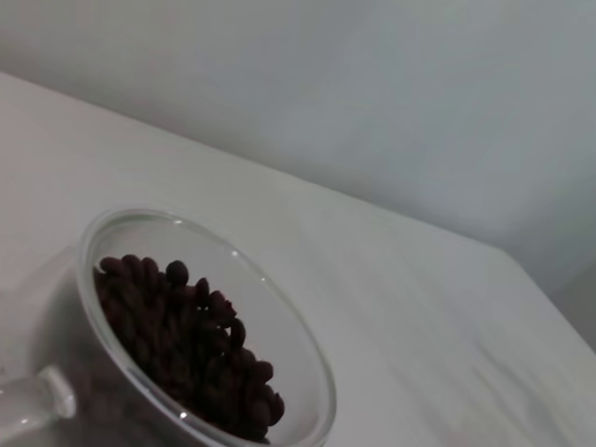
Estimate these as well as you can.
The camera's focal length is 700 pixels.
Measured from the camera, the beans at (188, 337) is 21.3 cm away.
The beans at (188, 337) and the surface at (288, 96) are 32.4 cm apart.
Taking the surface at (99, 389) as the reference, the surface at (310, 123) is farther away by 37.7 cm.
From the viewpoint of this photo, the surface at (288, 96) is 51.0 cm away.
The camera is separated from the surface at (44, 103) by 37.9 cm.
Between the surface at (310, 123) and the surface at (399, 211), the distance is 19.1 cm.
From the lens, the surface at (467, 299) is about 64.8 cm away.
Seen from the camera, the surface at (399, 211) lies at a depth of 69.8 cm.
